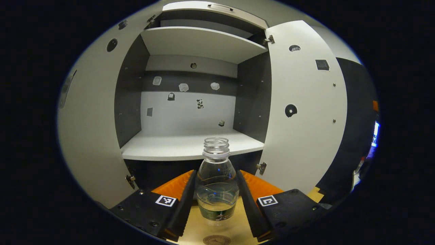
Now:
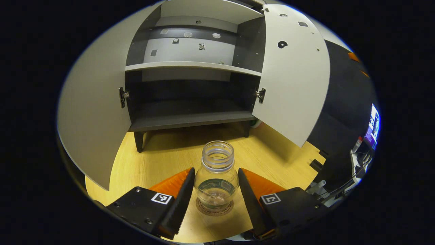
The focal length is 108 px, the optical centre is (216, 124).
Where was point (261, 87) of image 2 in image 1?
[263, 160]
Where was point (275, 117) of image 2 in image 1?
hidden
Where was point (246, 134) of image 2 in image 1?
hidden
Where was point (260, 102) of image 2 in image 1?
[260, 174]
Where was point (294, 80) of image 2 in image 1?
[297, 161]
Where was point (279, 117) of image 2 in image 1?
hidden
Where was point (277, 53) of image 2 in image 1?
[283, 123]
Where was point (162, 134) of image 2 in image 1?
hidden
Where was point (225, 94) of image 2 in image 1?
hidden
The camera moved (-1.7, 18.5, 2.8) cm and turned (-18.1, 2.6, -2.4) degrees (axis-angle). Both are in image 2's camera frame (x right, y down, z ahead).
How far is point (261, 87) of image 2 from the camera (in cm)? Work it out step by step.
In image 1: (263, 160)
Lens distortion: too large to triangulate
Estimated depth ≈ 33.6 cm
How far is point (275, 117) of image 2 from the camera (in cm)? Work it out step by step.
In image 1: hidden, so can't triangulate
Estimated depth ≈ 30.2 cm
